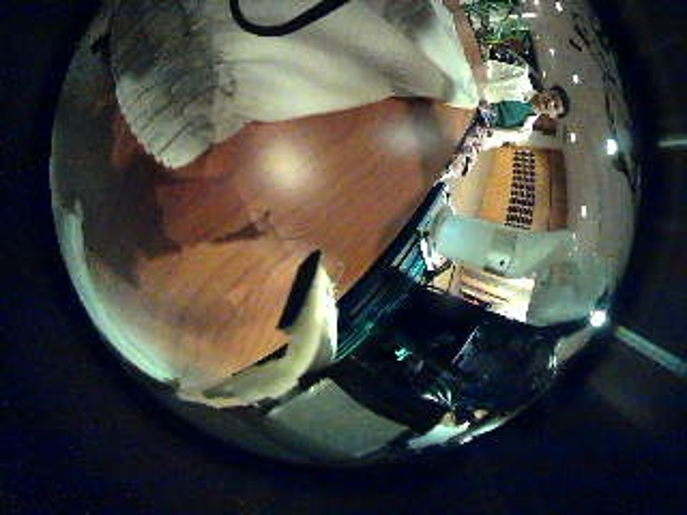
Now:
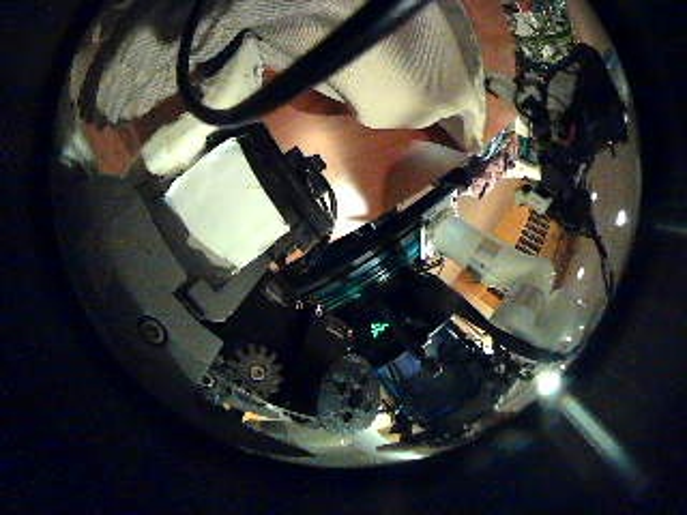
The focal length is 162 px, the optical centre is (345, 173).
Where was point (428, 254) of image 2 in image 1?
[434, 262]
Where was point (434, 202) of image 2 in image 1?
[430, 207]
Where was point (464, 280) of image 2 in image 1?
hidden
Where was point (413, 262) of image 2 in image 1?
[421, 277]
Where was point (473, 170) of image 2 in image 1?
[453, 152]
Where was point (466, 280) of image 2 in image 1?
hidden
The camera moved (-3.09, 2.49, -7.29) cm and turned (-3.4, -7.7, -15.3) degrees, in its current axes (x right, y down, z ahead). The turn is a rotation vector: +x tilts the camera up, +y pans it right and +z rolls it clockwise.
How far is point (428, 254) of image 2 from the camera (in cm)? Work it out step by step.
Same point in image 1: (434, 262)
Lens distortion: too large to triangulate
Depth by eye ≈ 37.4 cm
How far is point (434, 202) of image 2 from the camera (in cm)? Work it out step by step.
Same point in image 1: (430, 207)
Lens distortion: too large to triangulate
Depth by eye ≈ 33.7 cm
